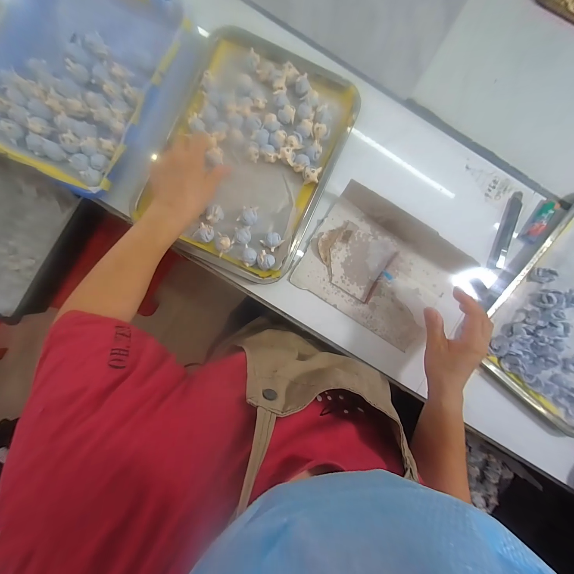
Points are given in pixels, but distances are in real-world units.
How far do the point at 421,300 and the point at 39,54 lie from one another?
2.348 feet

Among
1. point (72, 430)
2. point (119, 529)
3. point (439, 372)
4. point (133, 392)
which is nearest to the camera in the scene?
point (119, 529)

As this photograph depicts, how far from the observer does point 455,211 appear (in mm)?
446

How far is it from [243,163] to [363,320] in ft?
1.070

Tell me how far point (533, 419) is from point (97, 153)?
2.715ft

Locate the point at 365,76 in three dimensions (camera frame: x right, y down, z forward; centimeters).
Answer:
(13.2, -35.4, 41.7)

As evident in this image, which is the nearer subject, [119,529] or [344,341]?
[119,529]

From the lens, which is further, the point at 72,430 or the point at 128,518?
the point at 72,430

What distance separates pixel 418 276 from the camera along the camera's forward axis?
0.415 m

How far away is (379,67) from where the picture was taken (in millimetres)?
418

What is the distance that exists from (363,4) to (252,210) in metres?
0.397

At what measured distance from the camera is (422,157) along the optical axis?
45.1cm

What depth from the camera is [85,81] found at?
1.244 ft

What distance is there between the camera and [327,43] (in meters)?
0.413

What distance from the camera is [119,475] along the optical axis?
0.157 meters

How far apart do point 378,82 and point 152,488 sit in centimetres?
59.1

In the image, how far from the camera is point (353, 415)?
0.951 feet

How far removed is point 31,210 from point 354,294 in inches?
32.70

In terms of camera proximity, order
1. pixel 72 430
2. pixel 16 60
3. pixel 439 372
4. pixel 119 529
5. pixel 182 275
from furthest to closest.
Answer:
pixel 182 275 > pixel 16 60 > pixel 439 372 > pixel 72 430 > pixel 119 529

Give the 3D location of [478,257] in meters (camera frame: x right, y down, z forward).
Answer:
(0.331, -0.050, 0.429)

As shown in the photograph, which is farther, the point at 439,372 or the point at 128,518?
the point at 439,372

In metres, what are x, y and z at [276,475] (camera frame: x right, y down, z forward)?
(-0.008, 0.150, 0.198)

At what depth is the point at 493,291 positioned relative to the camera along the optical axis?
407 millimetres
